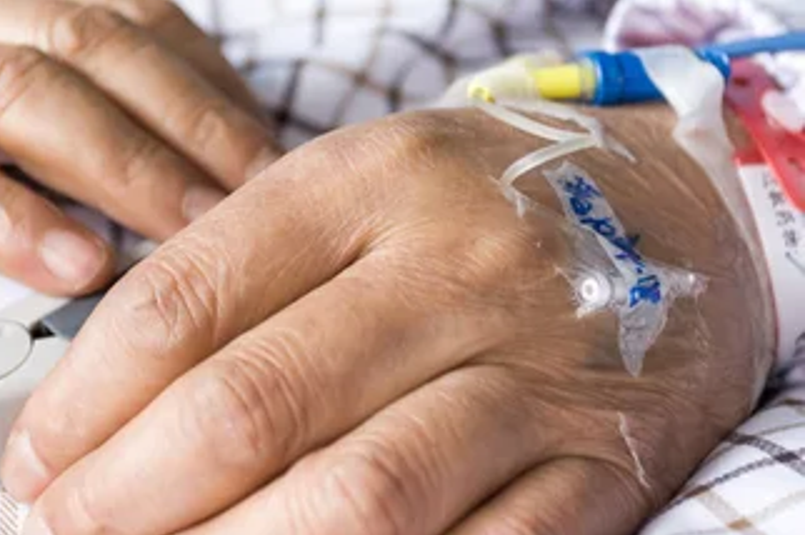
> Work out how far the colored iv connector at pixel x=611, y=78 is from the camera's viewpoint. Report lengths in centimetres. No need to be exact.
47 cm
> Work out how far pixel x=398, y=66 is from the camera's viewpoint. Report lengths in centimetres. No need to be exact.
53 cm
> Work out how far pixel x=483, y=258 is from the camera's viewpoint. Report lengths in centimetres. No need to be exact.
41 cm
> Work out how far pixel x=406, y=371 is from the camera's viewpoint. Report lengths in centimetres. No need to be exact.
39 cm
> Work out how far pixel x=296, y=496 is from the camera's viewpoint. Report lengths in centimetres. No need to be exact.
37 cm
